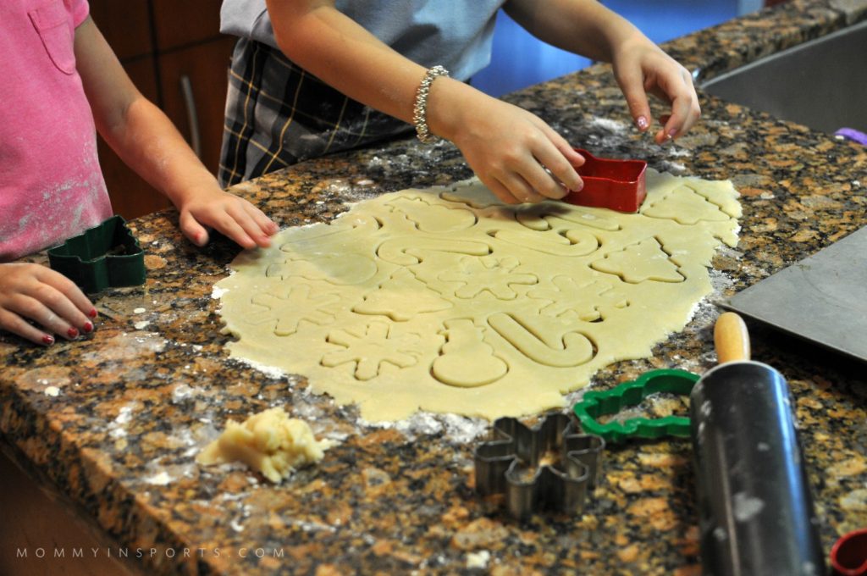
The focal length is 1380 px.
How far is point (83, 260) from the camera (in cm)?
105.9
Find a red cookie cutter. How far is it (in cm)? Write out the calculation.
Location: (610, 183)
Edges: (566, 194), (646, 185)
Size in the image = √((646 − 566)² + (194 − 185)²) = 81 px
Physical size ≈ 7.0 cm
Distance = focal length × physical size / size in the image = 1380 × 7.0 / 81 = 119.3 cm
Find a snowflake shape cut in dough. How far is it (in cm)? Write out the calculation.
Location: (372, 350)
Edges: (323, 357), (422, 351)
Size in the image = √((422 − 323)² + (357 − 351)²) = 99 px
Physical size ≈ 7.1 cm
Distance = focal length × physical size / size in the image = 1380 × 7.1 / 99 = 99.0 cm
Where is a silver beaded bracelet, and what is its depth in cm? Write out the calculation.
Location: (423, 103)
Edges: (419, 139), (432, 68)
Size in the image = √((432 − 419)² + (139 − 68)²) = 72 px
Physical size ≈ 6.1 cm
Distance = focal length × physical size / size in the image = 1380 × 6.1 / 72 = 116.9 cm
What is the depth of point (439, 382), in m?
0.954
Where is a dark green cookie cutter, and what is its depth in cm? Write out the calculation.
Location: (632, 399)
Edges: (579, 421), (697, 381)
Size in the image = √((697 − 579)² + (421 − 381)²) = 125 px
Physical size ≈ 8.3 cm
Distance = focal length × physical size / size in the image = 1380 × 8.3 / 125 = 91.6 cm
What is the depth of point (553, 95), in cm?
146.5
